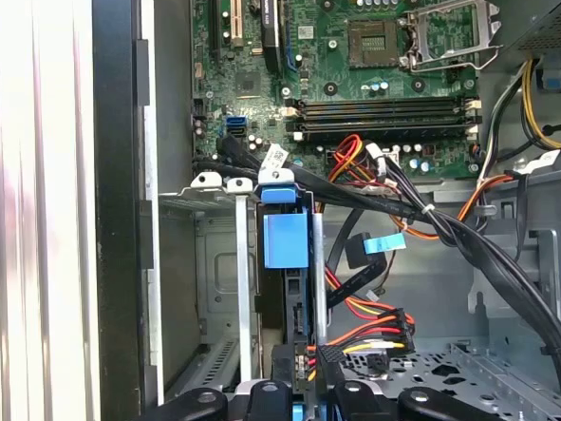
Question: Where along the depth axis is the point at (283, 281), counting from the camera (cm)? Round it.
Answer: 19 cm.

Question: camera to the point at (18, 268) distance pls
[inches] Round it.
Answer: 14 in.

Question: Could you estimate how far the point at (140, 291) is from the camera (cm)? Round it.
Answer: 17 cm.

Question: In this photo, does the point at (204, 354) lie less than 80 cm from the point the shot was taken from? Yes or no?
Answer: Yes.

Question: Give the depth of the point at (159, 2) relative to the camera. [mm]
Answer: 262 mm.

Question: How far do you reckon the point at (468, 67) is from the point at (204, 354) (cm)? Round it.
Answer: 33 cm.

